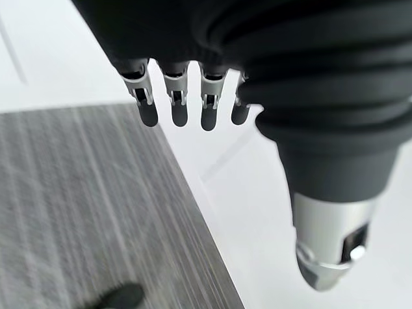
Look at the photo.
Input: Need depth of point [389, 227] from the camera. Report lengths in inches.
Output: Maybe 10.2 in.
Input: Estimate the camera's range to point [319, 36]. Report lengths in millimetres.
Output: 42 mm.
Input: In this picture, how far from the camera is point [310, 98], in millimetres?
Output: About 48 mm from the camera.
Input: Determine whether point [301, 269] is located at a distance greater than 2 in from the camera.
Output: yep
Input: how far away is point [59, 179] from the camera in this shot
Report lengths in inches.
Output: Roughly 23.5 in from the viewpoint.
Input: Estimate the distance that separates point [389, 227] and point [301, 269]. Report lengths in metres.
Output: The distance is about 0.285 m.
